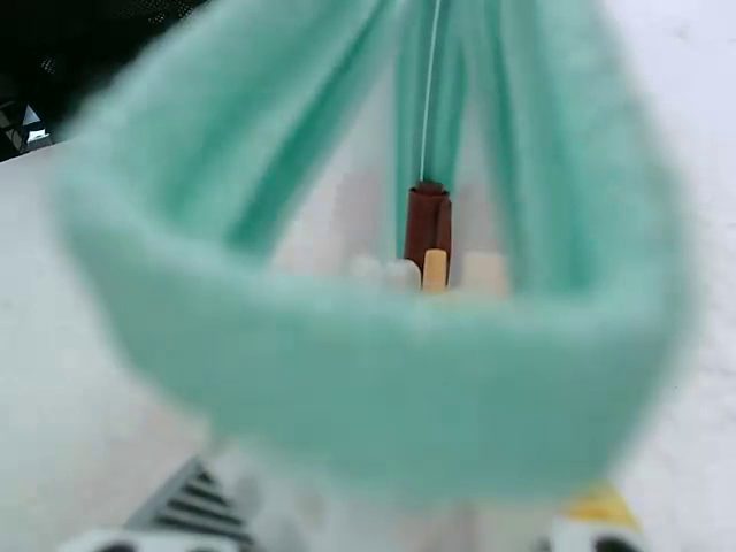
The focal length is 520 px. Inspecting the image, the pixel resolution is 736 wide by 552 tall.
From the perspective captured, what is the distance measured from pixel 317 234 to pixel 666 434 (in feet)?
0.72

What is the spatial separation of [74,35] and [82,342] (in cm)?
35.8

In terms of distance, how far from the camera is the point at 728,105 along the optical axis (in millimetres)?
388

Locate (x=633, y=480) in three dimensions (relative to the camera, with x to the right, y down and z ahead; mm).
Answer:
(111, 86, 218)

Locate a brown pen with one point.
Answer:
(428, 224)

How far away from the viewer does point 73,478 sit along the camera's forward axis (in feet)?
0.79

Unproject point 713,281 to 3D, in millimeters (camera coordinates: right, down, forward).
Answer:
(187, 4, 282)

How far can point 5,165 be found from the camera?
41.1cm

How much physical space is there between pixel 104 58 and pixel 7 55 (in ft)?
0.29

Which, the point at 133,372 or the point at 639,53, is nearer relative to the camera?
the point at 133,372

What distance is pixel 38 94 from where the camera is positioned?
0.56 metres

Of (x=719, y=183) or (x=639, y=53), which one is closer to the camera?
(x=719, y=183)

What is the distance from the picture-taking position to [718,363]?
9.81 inches

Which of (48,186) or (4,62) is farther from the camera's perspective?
(4,62)

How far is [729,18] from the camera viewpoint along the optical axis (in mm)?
476

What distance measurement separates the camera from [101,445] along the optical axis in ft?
0.82

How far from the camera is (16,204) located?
0.38 metres
